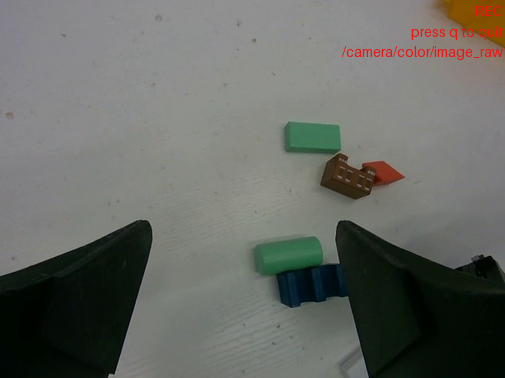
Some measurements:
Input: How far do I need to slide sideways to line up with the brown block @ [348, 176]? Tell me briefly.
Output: Roughly 101 mm to the right.
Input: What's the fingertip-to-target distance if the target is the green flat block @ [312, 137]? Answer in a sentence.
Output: The fingertips are 209 mm from the green flat block @ [312, 137].
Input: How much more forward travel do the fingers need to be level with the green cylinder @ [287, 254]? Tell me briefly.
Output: The green cylinder @ [287, 254]: 63 mm.
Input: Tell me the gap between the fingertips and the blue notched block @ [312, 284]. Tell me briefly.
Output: 156 mm, roughly.
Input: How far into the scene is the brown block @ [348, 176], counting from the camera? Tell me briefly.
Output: 310 mm.
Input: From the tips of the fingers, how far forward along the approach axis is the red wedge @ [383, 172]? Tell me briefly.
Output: 155 mm more.
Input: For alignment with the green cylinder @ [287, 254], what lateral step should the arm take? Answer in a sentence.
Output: It comes to 36 mm to the right.
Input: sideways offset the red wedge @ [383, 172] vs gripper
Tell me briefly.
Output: Just about 145 mm to the right.
